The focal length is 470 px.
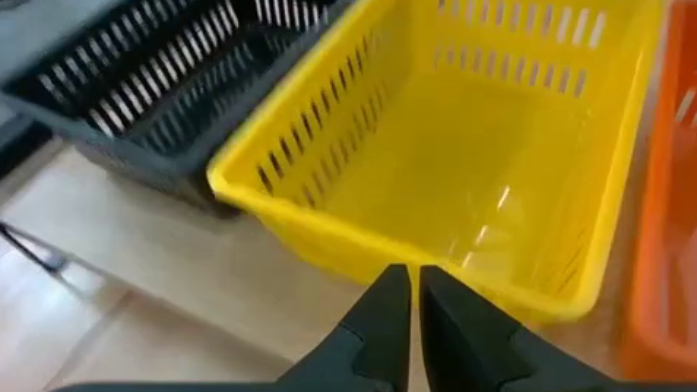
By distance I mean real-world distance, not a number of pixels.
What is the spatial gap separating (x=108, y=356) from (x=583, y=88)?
0.259m

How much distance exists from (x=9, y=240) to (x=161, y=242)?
0.107m

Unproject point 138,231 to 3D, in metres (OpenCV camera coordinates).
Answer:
(-0.104, 0.018, 0.238)

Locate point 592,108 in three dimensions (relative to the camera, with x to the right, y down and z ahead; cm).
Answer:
(11.8, -4.2, 22.3)

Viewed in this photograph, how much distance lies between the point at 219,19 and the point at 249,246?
0.146m

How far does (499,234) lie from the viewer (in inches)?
7.68

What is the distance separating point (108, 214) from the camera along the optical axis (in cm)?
24.8

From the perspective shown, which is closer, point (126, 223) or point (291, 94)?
point (291, 94)

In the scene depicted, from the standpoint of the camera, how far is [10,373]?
222 millimetres

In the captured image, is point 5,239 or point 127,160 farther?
point 5,239

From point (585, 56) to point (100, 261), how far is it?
0.248 metres

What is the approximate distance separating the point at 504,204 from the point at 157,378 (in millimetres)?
172

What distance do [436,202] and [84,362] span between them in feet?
0.581

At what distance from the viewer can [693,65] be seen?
19.2 cm

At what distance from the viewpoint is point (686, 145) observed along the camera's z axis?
211mm

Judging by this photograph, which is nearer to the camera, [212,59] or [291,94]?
[291,94]

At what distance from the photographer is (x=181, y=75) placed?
274mm

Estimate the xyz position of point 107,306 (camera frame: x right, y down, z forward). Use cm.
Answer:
(-11.9, 5.5, 23.9)

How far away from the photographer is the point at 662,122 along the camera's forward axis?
0.479 ft

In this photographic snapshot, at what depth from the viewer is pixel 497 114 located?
23.7cm

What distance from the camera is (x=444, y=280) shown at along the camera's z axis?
0.094 meters
